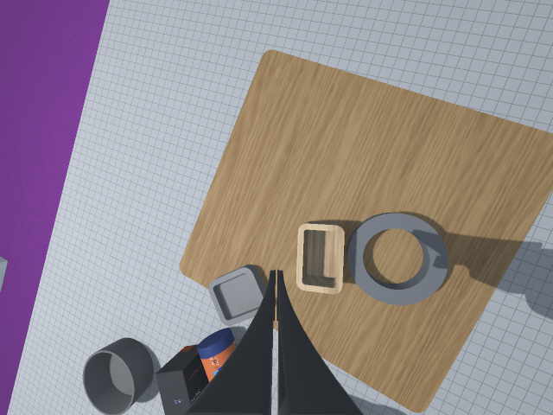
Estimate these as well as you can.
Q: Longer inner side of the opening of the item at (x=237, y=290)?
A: 6.3 centimetres.
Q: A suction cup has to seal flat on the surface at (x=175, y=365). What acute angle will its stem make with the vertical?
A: 90 deg.
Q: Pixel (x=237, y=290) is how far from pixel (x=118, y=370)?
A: 28.6 centimetres.
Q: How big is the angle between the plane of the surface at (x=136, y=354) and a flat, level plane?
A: 86 deg.
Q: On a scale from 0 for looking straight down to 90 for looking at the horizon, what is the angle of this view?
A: 15 deg.
